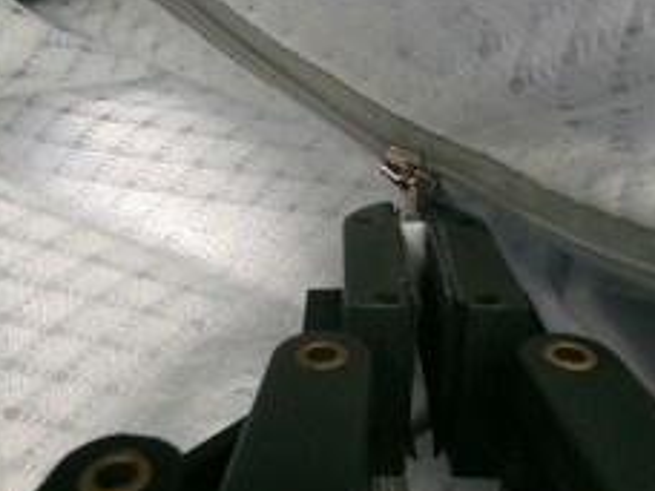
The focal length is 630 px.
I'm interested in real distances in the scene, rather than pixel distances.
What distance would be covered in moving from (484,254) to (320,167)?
0.052 meters

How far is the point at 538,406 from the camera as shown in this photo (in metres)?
0.064

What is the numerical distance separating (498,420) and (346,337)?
0.076 feet

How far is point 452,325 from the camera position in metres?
0.078

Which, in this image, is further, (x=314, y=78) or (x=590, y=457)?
(x=314, y=78)

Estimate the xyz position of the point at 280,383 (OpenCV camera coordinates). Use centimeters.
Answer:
(-0.5, 1.4, 6.6)

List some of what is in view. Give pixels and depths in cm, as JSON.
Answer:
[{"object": "zipper slider", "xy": [406, 165], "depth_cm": 11.3}]

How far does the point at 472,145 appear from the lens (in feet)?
0.346

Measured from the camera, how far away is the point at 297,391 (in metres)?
0.064

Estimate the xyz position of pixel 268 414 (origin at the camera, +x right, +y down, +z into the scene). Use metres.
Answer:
(-0.006, 0.016, 0.061)

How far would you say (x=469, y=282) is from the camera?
81mm

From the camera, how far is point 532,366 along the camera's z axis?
0.223 feet

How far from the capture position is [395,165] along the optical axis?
114 mm

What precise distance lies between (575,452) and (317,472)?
2.4 centimetres

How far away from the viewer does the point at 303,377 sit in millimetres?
67

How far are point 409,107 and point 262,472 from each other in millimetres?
70
